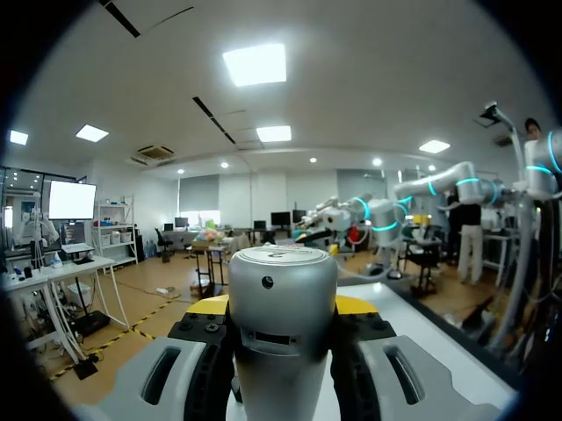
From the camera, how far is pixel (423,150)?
The camera is 11.5 ft from pixel (423,150).
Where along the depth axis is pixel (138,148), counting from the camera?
Approximately 9.1 ft.
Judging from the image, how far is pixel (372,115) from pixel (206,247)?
My estimate is 10.1 ft.
